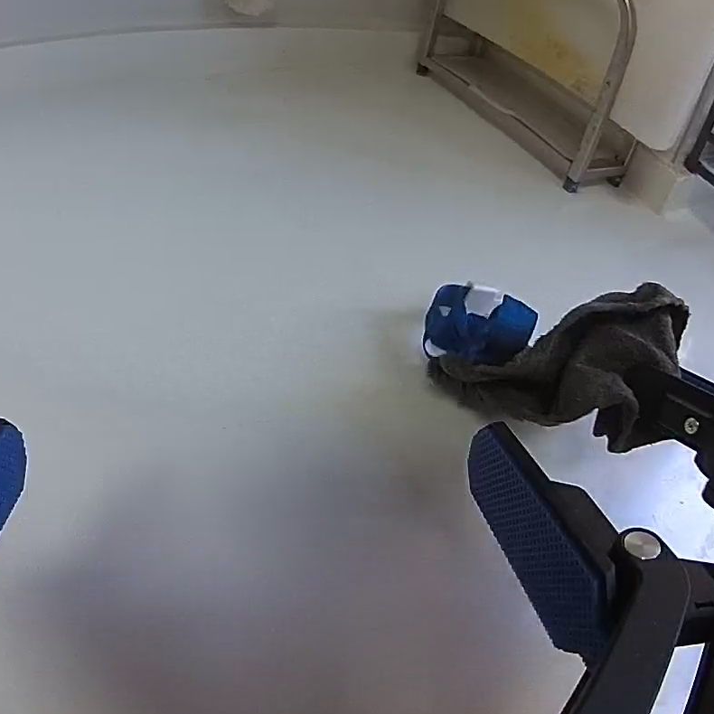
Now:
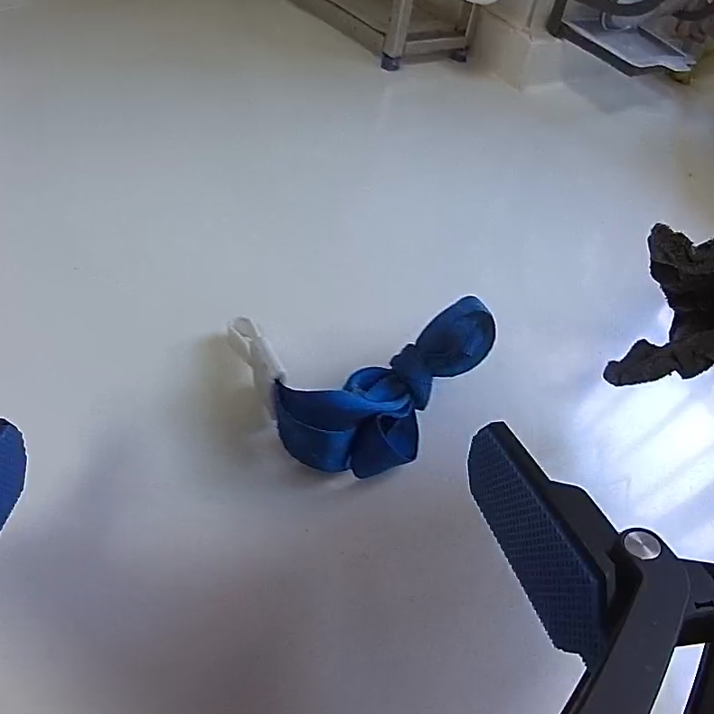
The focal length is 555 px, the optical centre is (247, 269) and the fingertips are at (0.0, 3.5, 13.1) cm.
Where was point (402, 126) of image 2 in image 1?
[558, 237]
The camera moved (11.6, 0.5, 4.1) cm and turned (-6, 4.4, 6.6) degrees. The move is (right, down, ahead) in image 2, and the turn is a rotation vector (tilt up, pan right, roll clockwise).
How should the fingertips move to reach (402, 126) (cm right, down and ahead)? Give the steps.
In image 1: (558, 237)
Lens distortion: too large to triangulate
Estimated depth ≈ 29.7 cm
Right of the camera ≈ 8.8 cm
Down from the camera ≈ -8.1 cm
From the fingertips = (right, down, depth) - fingertips = (8.8, -8.1, 29.7) - (0.0, 3.5, 13.1) = (8.8, -11.6, 16.6) cm
Would closing now pinch that exact spot? no
